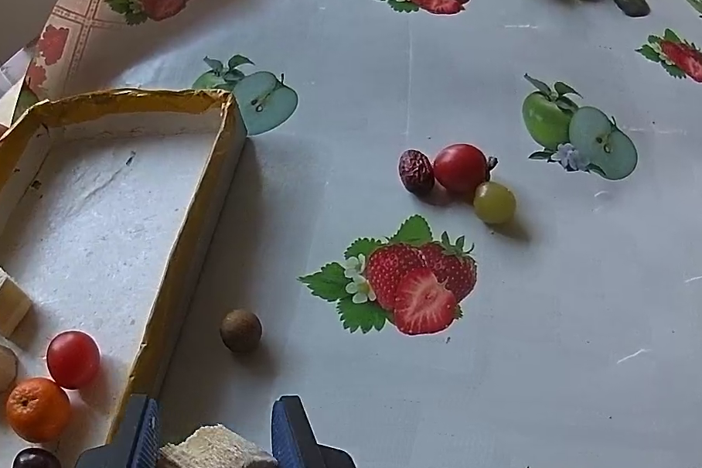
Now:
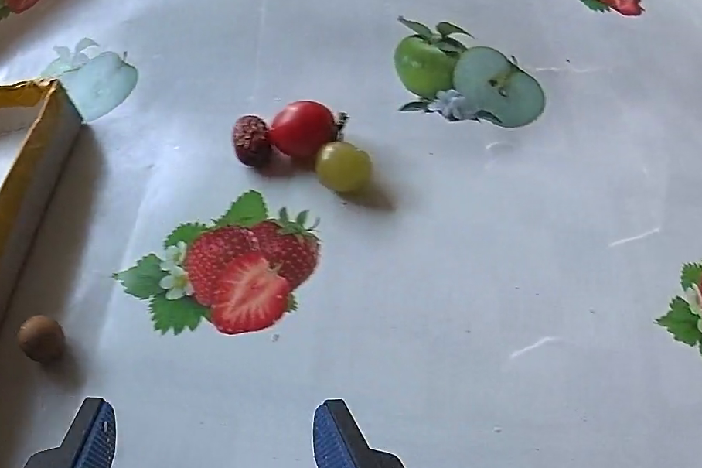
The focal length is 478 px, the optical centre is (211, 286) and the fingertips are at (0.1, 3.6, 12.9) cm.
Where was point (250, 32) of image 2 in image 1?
[400, 72]
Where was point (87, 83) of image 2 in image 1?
[246, 98]
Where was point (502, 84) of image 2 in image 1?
[605, 142]
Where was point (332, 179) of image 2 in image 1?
[486, 212]
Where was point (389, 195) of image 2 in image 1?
[526, 229]
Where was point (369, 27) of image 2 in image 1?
[498, 79]
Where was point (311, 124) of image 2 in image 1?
[470, 165]
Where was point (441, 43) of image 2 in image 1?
[558, 101]
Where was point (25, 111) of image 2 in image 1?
[189, 118]
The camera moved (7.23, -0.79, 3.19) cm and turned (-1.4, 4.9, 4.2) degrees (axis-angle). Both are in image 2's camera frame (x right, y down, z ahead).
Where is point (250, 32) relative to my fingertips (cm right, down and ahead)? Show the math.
Same point in image 1: (400, 72)
Lens distortion: too large to triangulate
Depth by eye: about 27.2 cm
Right of the camera: about 2.5 cm
Down from the camera: about -16.1 cm
From the fingertips = (right, down, depth) - fingertips = (2.5, -16.1, 27.2) - (0.1, 3.6, 12.9) = (2.4, -19.7, 14.3) cm
Is that point where the fingertips would close? no
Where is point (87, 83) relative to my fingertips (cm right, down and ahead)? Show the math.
Same point in image 1: (246, 98)
Lens distortion: too large to triangulate
Depth by eye: about 30.3 cm
Right of the camera: about -8.6 cm
Down from the camera: about -14.1 cm
From the fingertips = (right, down, depth) - fingertips = (-8.6, -14.1, 30.3) - (0.1, 3.6, 12.9) = (-8.7, -17.7, 17.4) cm
Is that point where the fingertips would close? no
